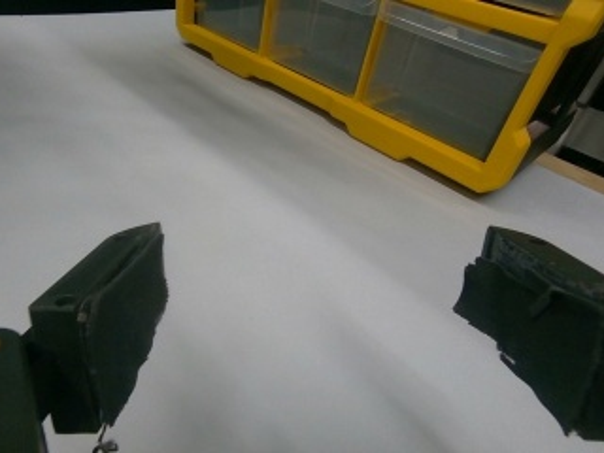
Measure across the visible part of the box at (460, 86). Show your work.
True size ≈ 10.9 cm
Opposite edges: (376, 60), (514, 104)
Size in the image = √((514 - 376)² + (104 - 60)²) = 145 px
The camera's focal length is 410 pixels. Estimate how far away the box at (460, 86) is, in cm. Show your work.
Distance = focal length · true size / size in the image = 410 · 10.9 / 145 = 30.8 cm
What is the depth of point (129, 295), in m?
0.08
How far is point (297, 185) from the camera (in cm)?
28.2
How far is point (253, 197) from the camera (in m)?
0.26
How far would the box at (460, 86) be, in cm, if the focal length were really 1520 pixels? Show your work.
Distance = focal length · true size / size in the image = 1520 · 10.9 / 145 = 114.3 cm
